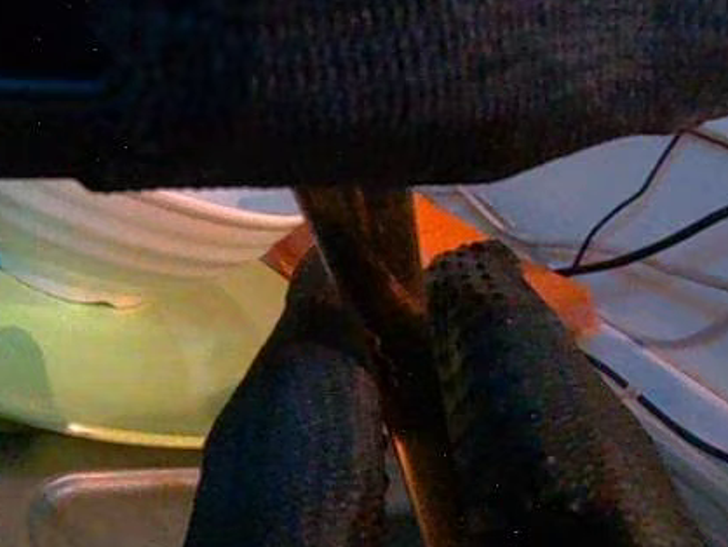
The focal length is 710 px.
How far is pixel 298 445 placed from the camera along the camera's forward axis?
63 millimetres

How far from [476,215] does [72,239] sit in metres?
0.463

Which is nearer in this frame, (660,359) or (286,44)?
(286,44)

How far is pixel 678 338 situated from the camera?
520 millimetres

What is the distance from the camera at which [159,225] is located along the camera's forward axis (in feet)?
0.735

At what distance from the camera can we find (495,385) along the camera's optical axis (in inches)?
2.68

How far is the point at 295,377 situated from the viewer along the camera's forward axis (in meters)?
0.069

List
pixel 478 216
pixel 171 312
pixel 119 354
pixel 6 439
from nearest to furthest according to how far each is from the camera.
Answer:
pixel 6 439 → pixel 119 354 → pixel 171 312 → pixel 478 216

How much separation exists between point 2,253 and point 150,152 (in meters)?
0.222

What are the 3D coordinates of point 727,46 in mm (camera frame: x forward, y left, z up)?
(63, -34, 21)

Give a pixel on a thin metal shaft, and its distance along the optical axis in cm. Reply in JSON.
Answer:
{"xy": [361, 237], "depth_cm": 7.6}

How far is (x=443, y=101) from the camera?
0.173ft

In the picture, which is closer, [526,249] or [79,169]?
[79,169]

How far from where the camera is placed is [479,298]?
83 millimetres

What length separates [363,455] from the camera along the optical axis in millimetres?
64

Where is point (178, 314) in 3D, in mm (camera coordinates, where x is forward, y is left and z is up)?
(293, 78, -17)

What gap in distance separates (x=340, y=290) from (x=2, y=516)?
0.459ft

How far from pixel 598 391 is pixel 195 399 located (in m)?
0.195
